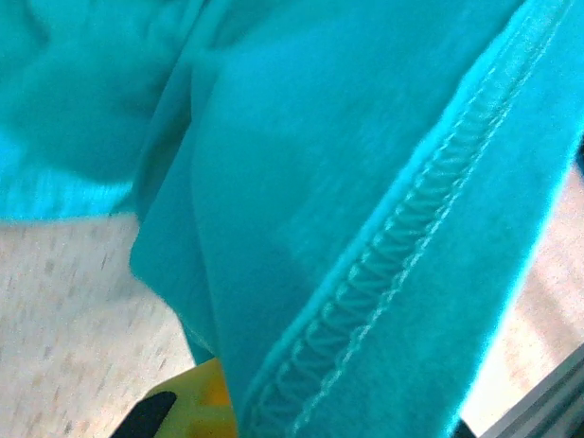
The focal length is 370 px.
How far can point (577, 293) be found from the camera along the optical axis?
0.435 m

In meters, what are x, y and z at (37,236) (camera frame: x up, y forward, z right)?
(-0.009, 0.180, -0.126)

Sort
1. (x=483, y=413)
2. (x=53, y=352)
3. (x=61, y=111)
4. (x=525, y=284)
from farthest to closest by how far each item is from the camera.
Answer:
1. (x=525, y=284)
2. (x=483, y=413)
3. (x=61, y=111)
4. (x=53, y=352)

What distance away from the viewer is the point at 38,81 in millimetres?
187

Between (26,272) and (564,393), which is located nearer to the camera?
(26,272)

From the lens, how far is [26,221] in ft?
0.592

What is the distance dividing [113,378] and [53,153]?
114 mm

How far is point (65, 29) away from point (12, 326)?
15.9 cm

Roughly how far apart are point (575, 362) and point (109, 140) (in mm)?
473

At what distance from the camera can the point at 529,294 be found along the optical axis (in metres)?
0.383

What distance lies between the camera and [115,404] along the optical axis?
0.172 m

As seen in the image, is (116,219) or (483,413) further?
(483,413)

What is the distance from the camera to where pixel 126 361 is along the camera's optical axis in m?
0.181

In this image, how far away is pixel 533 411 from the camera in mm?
320

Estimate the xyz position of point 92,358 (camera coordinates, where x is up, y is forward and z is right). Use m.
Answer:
(-0.066, 0.174, -0.095)

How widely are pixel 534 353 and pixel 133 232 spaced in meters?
0.372

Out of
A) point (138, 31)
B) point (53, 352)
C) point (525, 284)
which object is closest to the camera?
point (53, 352)

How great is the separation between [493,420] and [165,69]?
1.154 feet

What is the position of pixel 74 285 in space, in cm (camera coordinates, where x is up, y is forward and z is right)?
(-3.3, 18.1, -10.8)

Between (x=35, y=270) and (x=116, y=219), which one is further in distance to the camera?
(x=116, y=219)

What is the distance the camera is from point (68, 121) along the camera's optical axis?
0.620 feet

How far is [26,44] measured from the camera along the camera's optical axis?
19.2 cm

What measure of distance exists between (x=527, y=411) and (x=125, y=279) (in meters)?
0.343
